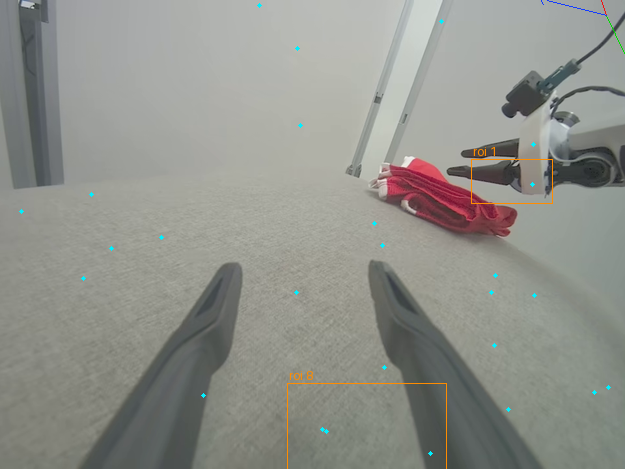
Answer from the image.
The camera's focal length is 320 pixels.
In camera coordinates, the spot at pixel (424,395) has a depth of 0.07 meters.
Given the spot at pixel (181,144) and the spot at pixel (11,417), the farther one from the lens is the spot at pixel (181,144).
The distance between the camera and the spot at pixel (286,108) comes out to 0.78 meters.
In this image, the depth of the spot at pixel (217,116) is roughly 0.65 meters.
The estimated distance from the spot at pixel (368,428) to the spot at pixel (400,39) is 1.06 meters.
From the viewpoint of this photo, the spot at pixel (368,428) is 0.15 meters away.
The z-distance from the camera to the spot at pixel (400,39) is 0.94 meters.
